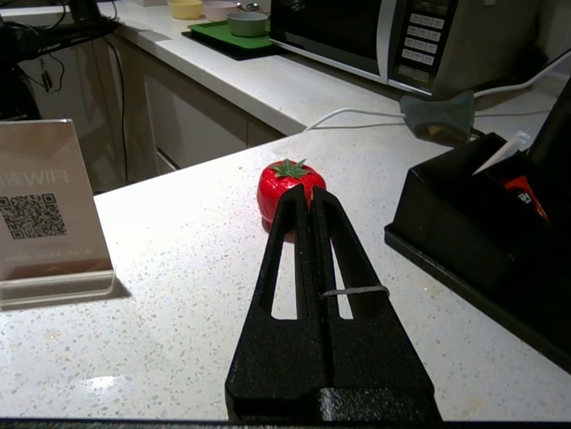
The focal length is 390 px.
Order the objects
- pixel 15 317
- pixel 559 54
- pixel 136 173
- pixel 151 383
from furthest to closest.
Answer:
pixel 136 173 → pixel 559 54 → pixel 15 317 → pixel 151 383

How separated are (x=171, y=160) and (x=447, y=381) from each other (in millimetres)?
1158

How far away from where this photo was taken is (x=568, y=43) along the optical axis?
31.81 inches

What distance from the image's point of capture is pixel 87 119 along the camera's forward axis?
1.51 metres

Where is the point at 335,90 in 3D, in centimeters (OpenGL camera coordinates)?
(10.2, 25.2, -79.5)

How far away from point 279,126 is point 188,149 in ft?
1.69

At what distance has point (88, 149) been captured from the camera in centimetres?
156.3

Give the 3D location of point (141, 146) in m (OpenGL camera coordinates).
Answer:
(-0.544, 0.258, -1.458)

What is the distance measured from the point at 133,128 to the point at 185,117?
49.4 centimetres

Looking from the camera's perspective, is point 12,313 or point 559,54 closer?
point 12,313

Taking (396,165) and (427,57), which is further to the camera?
(427,57)

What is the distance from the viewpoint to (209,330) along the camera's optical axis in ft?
1.07

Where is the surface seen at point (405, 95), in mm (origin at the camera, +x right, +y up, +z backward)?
(240, 237, -784)

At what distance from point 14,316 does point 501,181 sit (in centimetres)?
50.2

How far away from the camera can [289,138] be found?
0.62 metres

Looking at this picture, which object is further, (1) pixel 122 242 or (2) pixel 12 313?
(1) pixel 122 242

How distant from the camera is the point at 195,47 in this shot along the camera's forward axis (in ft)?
3.25

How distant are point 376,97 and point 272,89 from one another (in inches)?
8.18

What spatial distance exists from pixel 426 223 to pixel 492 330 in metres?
0.11

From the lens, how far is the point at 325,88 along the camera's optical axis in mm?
805

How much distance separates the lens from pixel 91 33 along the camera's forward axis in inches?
44.95

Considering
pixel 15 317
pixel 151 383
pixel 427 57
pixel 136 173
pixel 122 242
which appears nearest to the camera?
pixel 151 383

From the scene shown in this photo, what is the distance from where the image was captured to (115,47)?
1.29 metres
